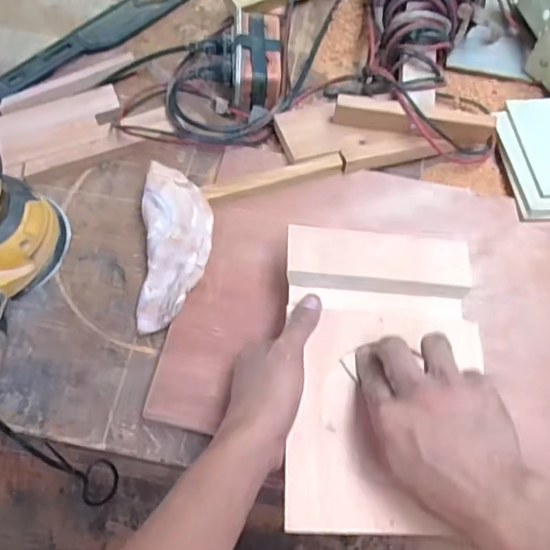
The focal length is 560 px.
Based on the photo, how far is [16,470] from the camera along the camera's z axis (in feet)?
4.230

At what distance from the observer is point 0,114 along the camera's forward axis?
2.056 ft

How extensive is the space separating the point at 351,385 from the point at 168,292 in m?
0.197

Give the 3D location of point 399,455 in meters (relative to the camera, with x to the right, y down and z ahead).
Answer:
(0.082, 0.120, 0.370)

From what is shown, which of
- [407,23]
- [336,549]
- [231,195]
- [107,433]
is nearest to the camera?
[107,433]

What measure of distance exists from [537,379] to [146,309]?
36.8cm

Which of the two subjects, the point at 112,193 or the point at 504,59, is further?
the point at 504,59

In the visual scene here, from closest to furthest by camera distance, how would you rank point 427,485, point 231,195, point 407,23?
point 427,485 → point 231,195 → point 407,23

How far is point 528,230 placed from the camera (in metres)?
0.566

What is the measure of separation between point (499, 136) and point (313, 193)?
0.222 m

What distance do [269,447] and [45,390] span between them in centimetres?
23.7

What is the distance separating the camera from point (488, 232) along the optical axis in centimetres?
57.0

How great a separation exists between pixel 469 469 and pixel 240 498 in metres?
0.151

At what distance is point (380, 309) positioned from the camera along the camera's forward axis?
48.5 cm

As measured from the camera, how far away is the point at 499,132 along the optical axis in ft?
2.028

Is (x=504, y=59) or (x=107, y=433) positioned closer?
(x=107, y=433)

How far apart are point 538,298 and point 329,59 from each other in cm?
37.3

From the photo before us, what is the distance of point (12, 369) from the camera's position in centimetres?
51.9

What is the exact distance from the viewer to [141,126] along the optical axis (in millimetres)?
614

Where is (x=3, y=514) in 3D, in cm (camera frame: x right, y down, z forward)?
(-61.9, 54.5, 126.4)

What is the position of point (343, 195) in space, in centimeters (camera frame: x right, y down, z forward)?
(7.2, -8.3, 58.3)

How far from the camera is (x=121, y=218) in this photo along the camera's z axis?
585mm

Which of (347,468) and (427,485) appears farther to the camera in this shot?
(347,468)
